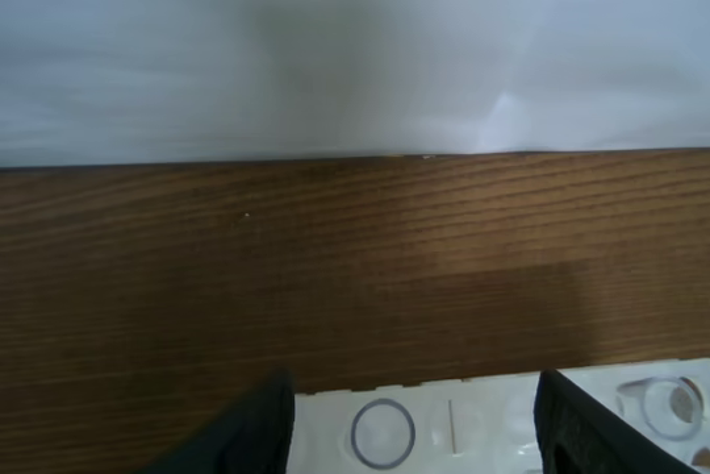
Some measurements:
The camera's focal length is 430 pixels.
Input: Looking at the image, is the test tube at (383, 431) situated on the gripper's left or right? Tell me briefly.
Output: I'm going with left.
Input: How far is the test tube at (383, 431) from the tool's pointing line, up or down, in the wrist camera image in cm? Tell me briefly.
Output: Shift 4.4 centimetres down to line up.
Input: Tell me how much farther the gripper must advance to line up with the test tube at (383, 431). In cm, please. Tell me briefly.
Output: Estimated 2.6 centimetres.
